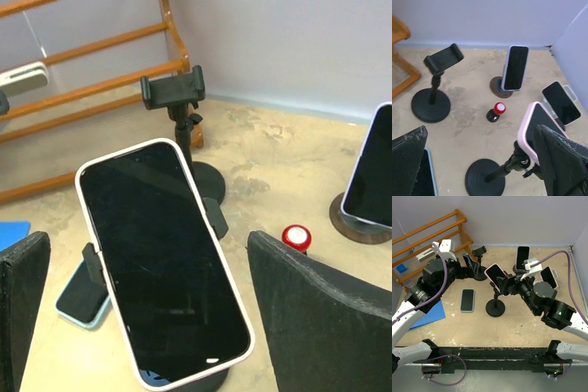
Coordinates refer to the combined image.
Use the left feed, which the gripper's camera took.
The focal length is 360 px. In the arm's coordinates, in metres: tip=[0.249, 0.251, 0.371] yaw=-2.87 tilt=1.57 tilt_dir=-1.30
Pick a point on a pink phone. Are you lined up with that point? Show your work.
Pink phone: pixel (162, 261)
Where the gripper would land if it went straight down: (177, 312)
Error right in the picture ~ -0.007 m
Error up in the picture ~ 0.029 m
Picture right, in the arm's axes = (cos(yaw), sin(yaw)) = (cos(-2.87), sin(-2.87)) = (-0.963, -0.268)
Picture up, in the arm's axes = (-sin(yaw), cos(yaw)) = (0.268, -0.963)
Move = error right * picture right + error up * picture up = -0.007 * (-0.963, -0.268) + 0.029 * (0.268, -0.963) = (0.015, -0.026) m
New position = tip + move = (0.249, 0.251) + (0.015, -0.026) = (0.264, 0.225) m
Length of the move = sqrt(0.015**2 + (-0.026)**2) = 0.030 m
Lined up (within 0.02 m)? 0.030 >= 0.02, so no
